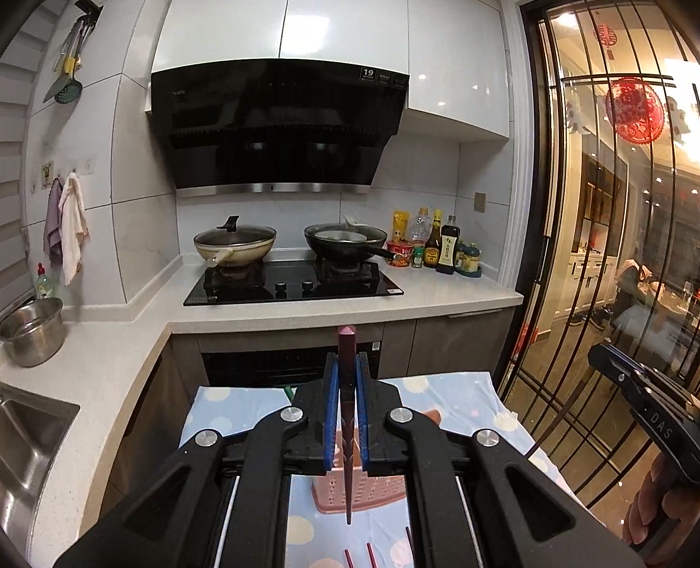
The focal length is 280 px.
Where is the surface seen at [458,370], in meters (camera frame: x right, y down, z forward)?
(0.467, 0.373, 1.101)

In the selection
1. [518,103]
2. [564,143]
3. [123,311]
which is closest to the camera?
[123,311]

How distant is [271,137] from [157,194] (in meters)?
0.509

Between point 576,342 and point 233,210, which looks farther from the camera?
point 233,210

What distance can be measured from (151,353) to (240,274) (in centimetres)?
49.8

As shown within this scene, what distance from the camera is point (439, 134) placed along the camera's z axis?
3.983 ft

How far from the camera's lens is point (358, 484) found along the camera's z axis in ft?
0.963

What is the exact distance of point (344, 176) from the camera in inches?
46.69

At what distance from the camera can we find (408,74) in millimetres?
790

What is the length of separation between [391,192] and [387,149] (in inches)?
8.85

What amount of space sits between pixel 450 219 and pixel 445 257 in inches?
6.96

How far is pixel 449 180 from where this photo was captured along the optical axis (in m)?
1.413

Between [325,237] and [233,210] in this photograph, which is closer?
[325,237]

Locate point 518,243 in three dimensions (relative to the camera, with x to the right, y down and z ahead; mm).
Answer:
(724, -176, 1036)

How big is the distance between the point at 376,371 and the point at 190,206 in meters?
1.088

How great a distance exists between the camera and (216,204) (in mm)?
1148

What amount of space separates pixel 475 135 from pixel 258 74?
0.972 m

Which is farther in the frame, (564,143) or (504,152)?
(504,152)

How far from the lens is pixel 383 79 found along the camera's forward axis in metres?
0.767

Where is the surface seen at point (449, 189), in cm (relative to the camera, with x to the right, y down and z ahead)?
(55.9, -52.9, 143.0)

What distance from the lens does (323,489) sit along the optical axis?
11.41 inches

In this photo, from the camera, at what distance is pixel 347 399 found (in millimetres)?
115

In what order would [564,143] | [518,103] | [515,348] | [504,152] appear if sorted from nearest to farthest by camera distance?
[564,143], [518,103], [504,152], [515,348]
